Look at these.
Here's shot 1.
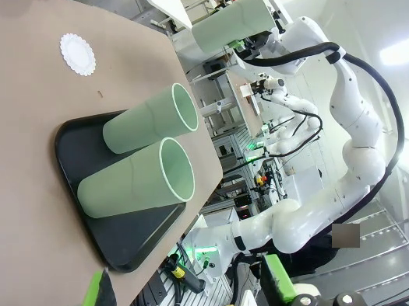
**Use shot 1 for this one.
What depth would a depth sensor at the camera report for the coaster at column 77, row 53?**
44.9 centimeters

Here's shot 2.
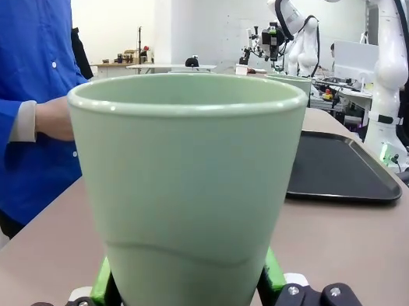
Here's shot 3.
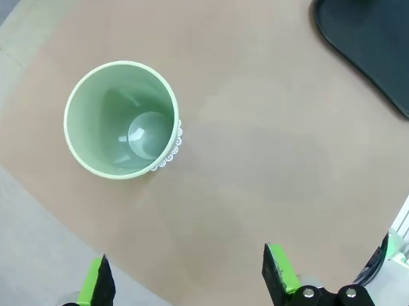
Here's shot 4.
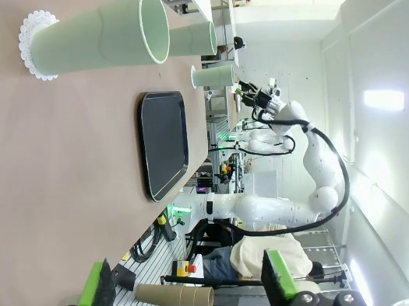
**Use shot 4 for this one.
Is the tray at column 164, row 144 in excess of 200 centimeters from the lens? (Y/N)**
N

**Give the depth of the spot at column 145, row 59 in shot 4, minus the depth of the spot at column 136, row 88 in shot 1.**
-33.9 centimeters

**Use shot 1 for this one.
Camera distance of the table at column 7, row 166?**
27.9 centimeters

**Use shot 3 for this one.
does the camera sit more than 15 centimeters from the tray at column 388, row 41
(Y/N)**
Y

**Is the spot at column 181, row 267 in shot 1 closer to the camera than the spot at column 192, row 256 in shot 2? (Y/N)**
N

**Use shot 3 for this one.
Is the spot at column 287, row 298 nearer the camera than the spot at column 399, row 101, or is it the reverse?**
The spot at column 287, row 298

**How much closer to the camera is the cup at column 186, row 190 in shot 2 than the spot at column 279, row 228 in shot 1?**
77.7 centimeters

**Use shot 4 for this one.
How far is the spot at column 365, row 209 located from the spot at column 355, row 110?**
139.7 centimeters

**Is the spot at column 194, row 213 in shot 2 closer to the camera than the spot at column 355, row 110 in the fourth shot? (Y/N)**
Y

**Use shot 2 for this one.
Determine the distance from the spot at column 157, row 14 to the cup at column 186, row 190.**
402.6 centimeters

